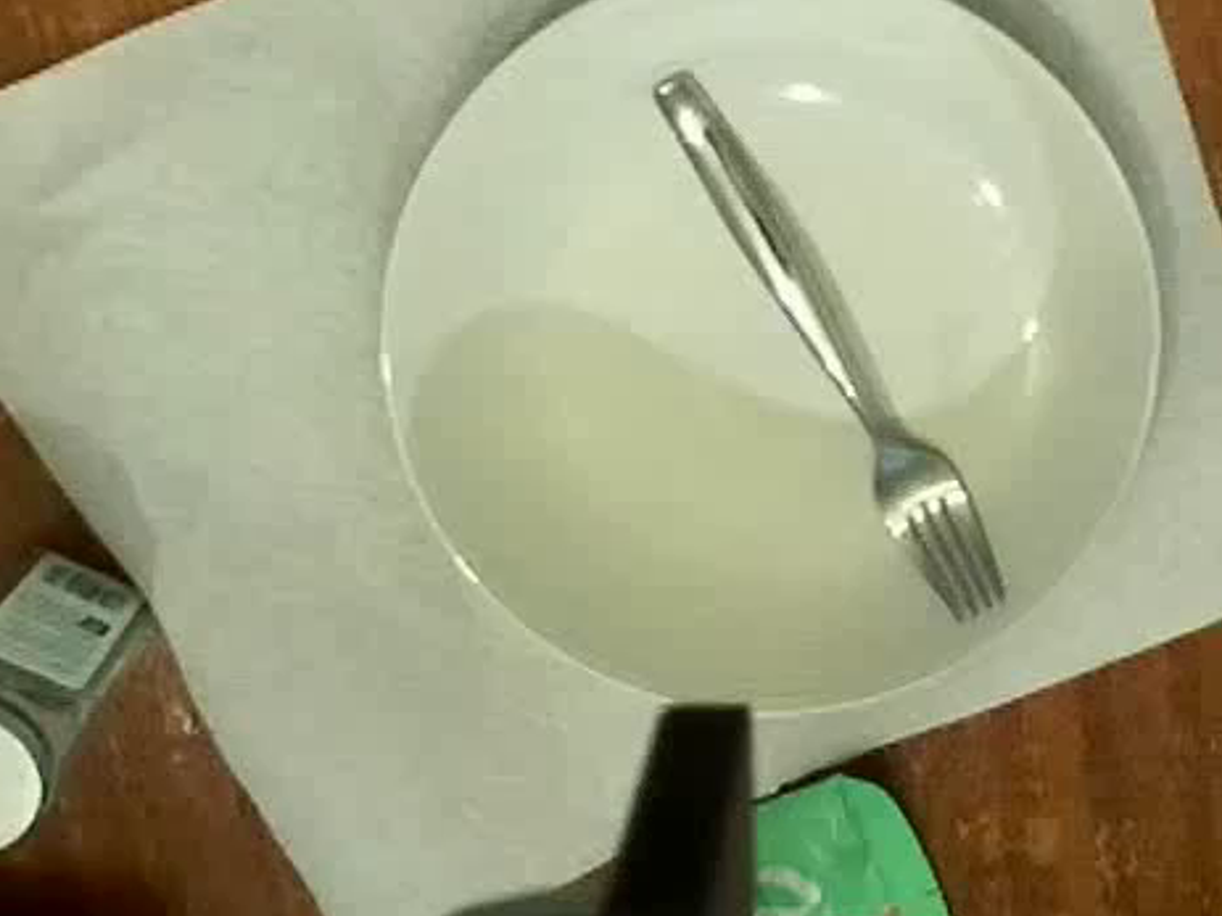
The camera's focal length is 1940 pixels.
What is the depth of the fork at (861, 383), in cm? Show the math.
Physical span ≈ 18.0 cm
Endpoints: (691, 74), (986, 611)
Apparent span = √((986 − 691)² + (611 − 74)²) = 613 px
Depth = focal length × physical span ÷ apparent span = 1940 × 18.0 ÷ 613 = 57.0 cm
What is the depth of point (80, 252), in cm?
53.8
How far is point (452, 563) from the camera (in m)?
0.579
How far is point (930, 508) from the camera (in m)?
0.576
